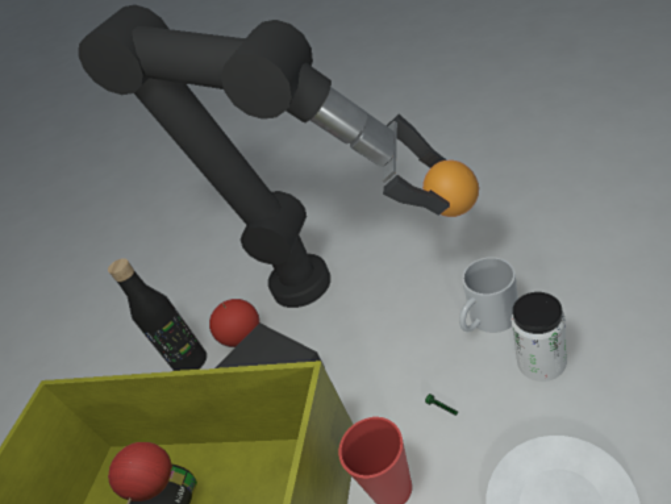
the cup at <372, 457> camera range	741 mm
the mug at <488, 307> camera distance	837 mm
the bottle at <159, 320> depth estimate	922 mm
